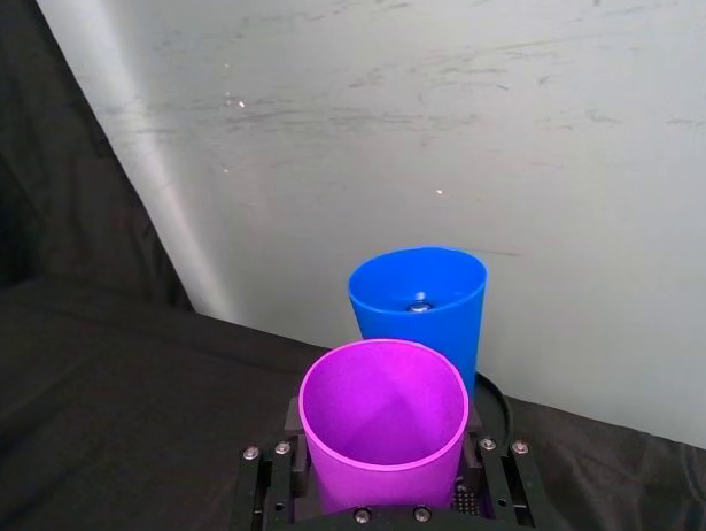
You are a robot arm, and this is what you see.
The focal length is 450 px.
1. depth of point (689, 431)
65.1 cm
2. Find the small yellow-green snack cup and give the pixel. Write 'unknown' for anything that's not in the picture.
unknown
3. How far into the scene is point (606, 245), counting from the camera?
56.0 cm
